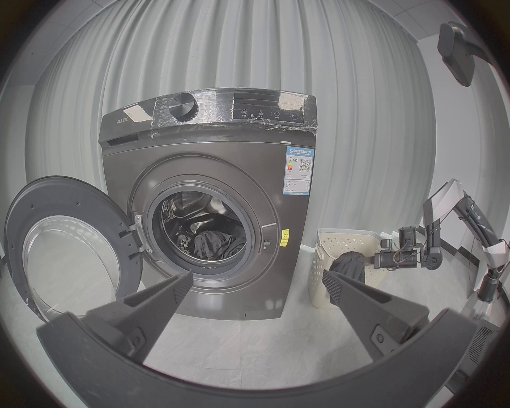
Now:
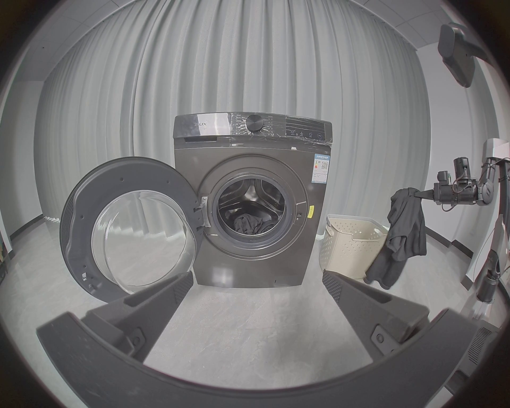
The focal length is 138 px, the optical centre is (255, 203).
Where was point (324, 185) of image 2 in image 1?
[306, 196]
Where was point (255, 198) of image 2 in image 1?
[223, 210]
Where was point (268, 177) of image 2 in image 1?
[212, 188]
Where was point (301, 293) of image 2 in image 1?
[279, 328]
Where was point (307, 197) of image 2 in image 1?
[276, 216]
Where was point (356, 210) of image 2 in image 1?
[354, 218]
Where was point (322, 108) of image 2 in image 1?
[313, 95]
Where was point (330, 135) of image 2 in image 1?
[313, 116]
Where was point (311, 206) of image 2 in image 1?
[286, 228]
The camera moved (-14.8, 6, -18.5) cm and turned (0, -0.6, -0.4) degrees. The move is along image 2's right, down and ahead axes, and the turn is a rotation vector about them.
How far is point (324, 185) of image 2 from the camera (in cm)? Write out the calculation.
In image 1: (306, 196)
Lens distortion: too large to triangulate
Depth ~ 51.7 cm
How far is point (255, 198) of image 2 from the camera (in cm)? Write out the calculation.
In image 1: (223, 210)
Lens distortion: small
Without the rotation = (223, 210) rotated by (0, 0.6, 0.4) degrees = (224, 210)
Shift in x = 224 - 255 = -31 px
Pixels from centre = 224 - 255 = -31 px
Depth = (focal length * move right - pixels from centre * move ahead) / shift = (138 * (-14.8) - (-31) * (-18.5)) / (-31) = (-2042.4 - 573.5) / (-31) = -2615.9 / (-31) = 84.4 cm
